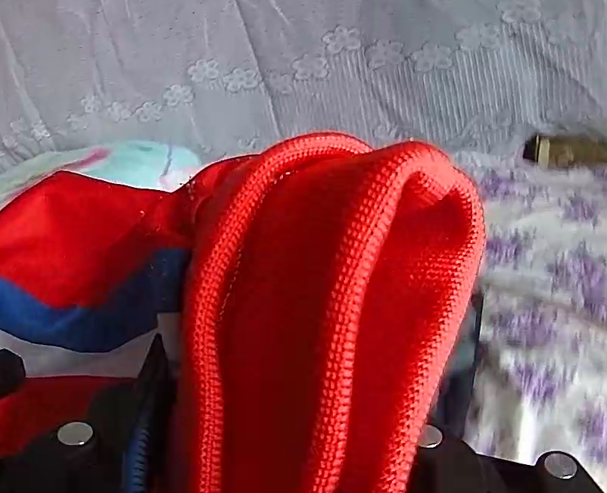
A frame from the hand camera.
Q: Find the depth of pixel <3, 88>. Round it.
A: 74 centimeters.
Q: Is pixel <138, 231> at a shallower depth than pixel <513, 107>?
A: Yes.
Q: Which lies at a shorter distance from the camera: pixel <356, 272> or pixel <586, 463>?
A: Pixel <356, 272>.
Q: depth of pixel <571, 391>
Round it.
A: 32 centimeters.
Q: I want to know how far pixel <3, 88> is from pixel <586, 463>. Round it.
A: 103 centimeters.
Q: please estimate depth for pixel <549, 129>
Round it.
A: 48 centimeters.
